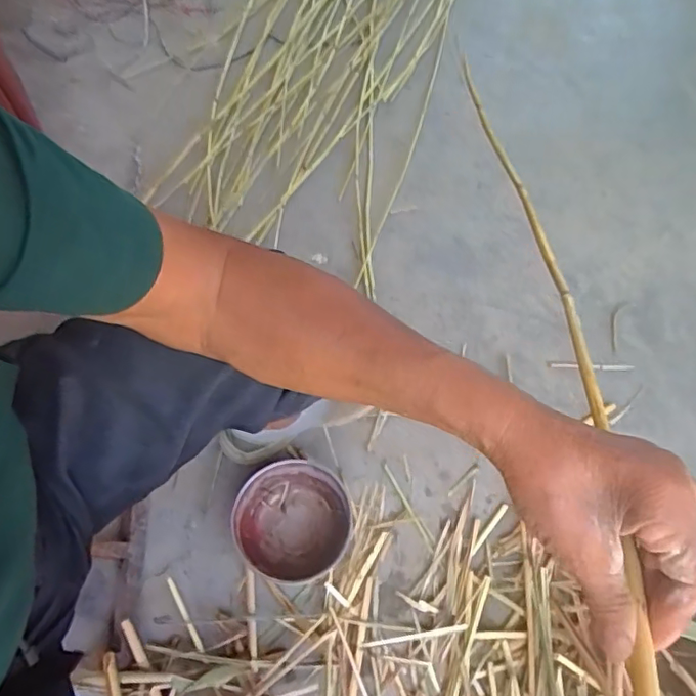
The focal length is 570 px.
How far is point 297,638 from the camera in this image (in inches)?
30.30

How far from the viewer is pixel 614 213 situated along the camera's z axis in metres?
1.11

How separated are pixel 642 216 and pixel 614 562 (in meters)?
0.97

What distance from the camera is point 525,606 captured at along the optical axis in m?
0.77

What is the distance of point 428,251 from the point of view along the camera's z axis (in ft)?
3.62

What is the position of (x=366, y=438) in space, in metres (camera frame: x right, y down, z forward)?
(0.030, 0.143, 0.899)

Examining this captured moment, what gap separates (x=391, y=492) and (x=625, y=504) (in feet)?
2.00

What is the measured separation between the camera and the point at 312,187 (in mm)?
1139

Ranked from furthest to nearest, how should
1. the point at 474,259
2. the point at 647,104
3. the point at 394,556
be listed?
the point at 647,104
the point at 474,259
the point at 394,556

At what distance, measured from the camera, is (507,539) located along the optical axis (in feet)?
2.69

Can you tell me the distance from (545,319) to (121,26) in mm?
1229

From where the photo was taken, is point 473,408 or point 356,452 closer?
point 473,408

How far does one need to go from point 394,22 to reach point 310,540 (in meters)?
1.20

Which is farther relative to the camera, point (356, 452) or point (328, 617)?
point (356, 452)

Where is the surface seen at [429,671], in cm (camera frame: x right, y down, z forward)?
(10.6, 42.4, 74.5)

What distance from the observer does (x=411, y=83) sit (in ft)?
4.13

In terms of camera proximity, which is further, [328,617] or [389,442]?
[389,442]

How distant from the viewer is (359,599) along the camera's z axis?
0.78 metres

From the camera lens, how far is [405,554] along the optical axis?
2.705 ft

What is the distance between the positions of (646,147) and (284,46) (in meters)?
0.85

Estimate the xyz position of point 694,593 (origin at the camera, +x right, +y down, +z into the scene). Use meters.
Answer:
(0.163, 0.115, 0.267)

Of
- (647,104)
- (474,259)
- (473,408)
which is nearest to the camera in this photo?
(473,408)

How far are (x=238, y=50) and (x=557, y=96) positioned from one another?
0.80m
